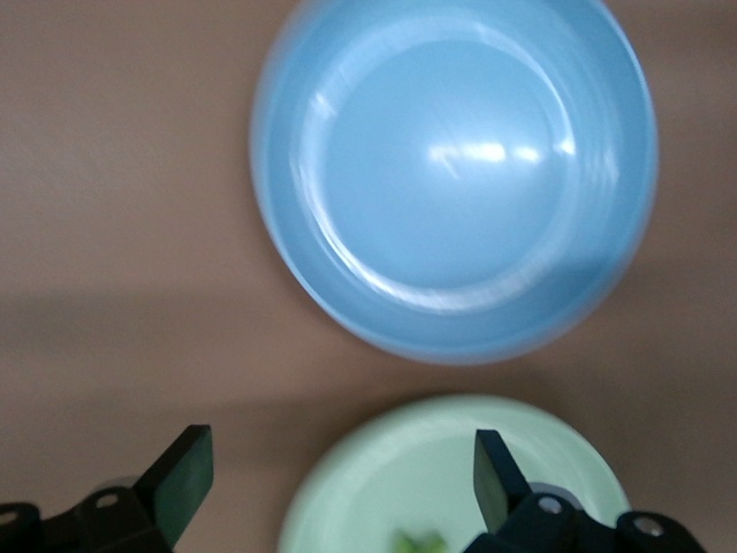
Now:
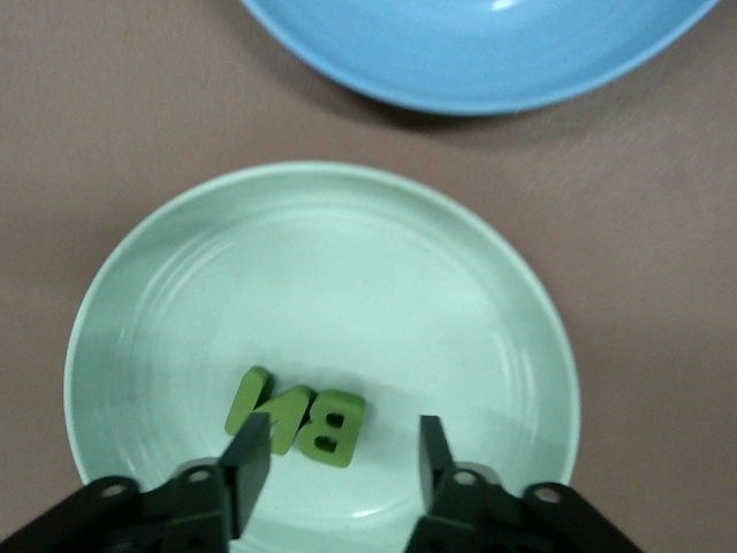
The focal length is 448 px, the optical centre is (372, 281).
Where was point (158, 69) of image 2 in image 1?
[262, 342]
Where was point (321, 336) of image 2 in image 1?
[420, 482]
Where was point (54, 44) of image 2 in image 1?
[185, 347]
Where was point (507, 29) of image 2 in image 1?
[488, 258]
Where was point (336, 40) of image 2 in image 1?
[385, 299]
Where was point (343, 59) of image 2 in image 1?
[395, 313]
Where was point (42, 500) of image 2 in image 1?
out of view
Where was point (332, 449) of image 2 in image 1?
out of view
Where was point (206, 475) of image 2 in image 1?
on the gripper
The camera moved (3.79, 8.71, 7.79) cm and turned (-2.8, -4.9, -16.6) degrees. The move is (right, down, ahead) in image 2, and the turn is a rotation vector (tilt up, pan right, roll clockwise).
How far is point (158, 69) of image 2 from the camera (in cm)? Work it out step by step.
In image 1: (262, 342)
Lens distortion: small
Corrected for the turn = (262, 342) rotated by (2.8, 4.9, 16.6) degrees = (292, 292)
Disparity in y = 292 - 69 = 223 px
Pixels from centre = 292 - 281 = 11 px
Depth = (focal length * move down - pixels from centre * move ahead) / disparity = (448 * 8.71 - 11 * 7.79) / 223 = (3902.08 - 85.69) / 223 = 3816.39 / 223 = 17.1 cm
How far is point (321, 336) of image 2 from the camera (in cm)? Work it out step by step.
In image 1: (420, 482)
Lens distortion: small
Corrected for the turn = (420, 482) rotated by (2.8, 4.9, 16.6) degrees = (401, 469)
Disparity in y = 469 - 336 = 133 px
Pixels from centre = 469 - 281 = 188 px
Depth = (focal length * move down - pixels from centre * move ahead) / disparity = (448 * 8.71 - 188 * 7.79) / 133 = (3902.08 - 1464.52) / 133 = 2437.56 / 133 = 18.3 cm
